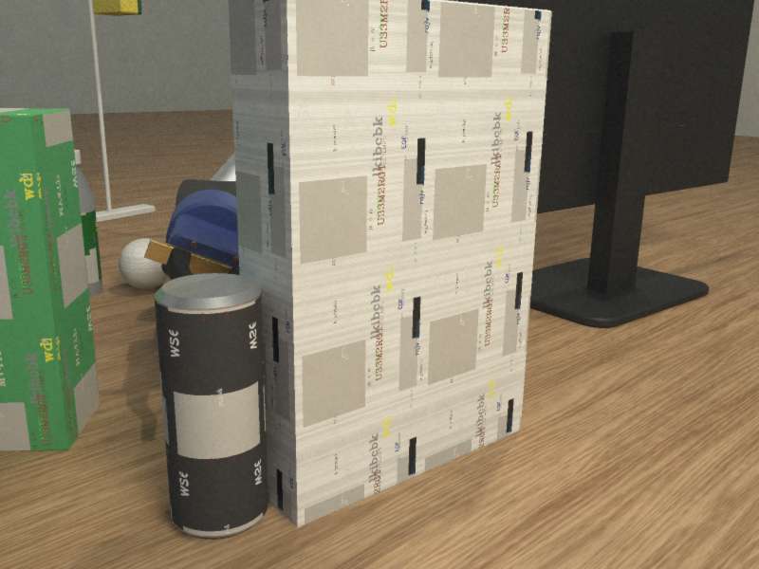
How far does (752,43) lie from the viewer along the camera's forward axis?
9.641 ft

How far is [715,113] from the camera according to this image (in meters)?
0.907

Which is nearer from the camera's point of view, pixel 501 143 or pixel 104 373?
pixel 501 143

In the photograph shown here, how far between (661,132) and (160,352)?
67.4 cm

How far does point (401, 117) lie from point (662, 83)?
0.552m

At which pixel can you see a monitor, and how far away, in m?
(619, 134), 0.751 m

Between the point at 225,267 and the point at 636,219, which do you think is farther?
the point at 636,219

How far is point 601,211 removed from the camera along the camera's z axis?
0.783 m

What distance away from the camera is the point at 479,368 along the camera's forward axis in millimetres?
466

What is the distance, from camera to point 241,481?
381 mm

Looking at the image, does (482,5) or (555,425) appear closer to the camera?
(482,5)

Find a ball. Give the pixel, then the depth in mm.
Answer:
(140, 266), 792 mm

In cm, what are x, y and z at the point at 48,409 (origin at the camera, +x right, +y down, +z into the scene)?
(-21.1, 7.9, 46.7)

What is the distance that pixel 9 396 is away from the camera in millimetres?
463

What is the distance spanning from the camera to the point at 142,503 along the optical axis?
0.420 m

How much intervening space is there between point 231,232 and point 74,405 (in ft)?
0.640

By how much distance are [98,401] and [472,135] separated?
0.332 m

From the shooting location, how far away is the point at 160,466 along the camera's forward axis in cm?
45.9

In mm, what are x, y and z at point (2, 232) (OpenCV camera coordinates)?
(-223, -31, 434)
